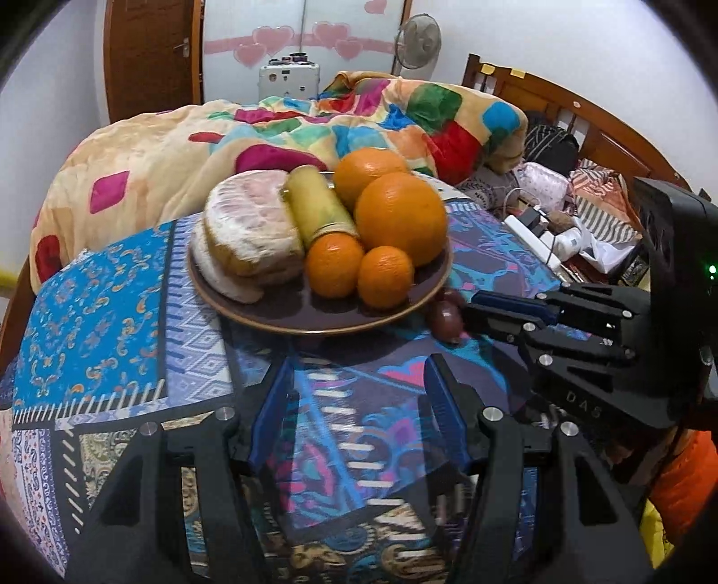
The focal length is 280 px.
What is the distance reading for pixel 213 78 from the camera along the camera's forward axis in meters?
1.239

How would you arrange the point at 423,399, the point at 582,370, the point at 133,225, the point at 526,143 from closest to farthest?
1. the point at 582,370
2. the point at 423,399
3. the point at 133,225
4. the point at 526,143

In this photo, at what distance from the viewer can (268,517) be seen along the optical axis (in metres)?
0.085

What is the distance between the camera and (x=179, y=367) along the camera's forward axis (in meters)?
0.130

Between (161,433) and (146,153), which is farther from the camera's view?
(146,153)

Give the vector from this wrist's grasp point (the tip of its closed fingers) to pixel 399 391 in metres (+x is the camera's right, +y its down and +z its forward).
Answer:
(0.021, 0.018, 0.005)

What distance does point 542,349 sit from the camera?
4.38 inches

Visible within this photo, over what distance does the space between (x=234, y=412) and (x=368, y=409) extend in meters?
0.073

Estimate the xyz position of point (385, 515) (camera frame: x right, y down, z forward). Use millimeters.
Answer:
(11, 98, 90)

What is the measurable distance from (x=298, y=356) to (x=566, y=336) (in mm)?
143

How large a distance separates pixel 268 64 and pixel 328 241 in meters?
1.802

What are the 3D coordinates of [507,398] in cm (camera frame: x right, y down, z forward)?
(8.6, 6.3, 13.6)

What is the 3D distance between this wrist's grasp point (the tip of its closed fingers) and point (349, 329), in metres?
0.016

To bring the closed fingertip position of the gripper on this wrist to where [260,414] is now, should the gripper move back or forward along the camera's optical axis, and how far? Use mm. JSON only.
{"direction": "back", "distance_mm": 55}

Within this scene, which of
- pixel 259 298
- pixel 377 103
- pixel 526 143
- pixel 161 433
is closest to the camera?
pixel 161 433

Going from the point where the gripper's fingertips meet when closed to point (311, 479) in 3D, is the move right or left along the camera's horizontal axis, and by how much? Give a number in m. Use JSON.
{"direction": "left", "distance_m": 0.022}

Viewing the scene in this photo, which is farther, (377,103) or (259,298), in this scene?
(377,103)

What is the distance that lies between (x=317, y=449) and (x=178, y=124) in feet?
2.827

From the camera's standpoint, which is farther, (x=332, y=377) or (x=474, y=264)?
(x=474, y=264)

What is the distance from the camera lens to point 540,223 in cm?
59.2

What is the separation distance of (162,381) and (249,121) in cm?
83.9

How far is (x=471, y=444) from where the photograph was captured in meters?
0.066

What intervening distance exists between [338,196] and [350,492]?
0.641 feet

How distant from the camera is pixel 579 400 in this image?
80 mm

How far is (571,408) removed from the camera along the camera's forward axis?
8.2cm

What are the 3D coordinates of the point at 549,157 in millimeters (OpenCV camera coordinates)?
(712, -494, 765)

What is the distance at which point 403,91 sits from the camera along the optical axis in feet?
2.041
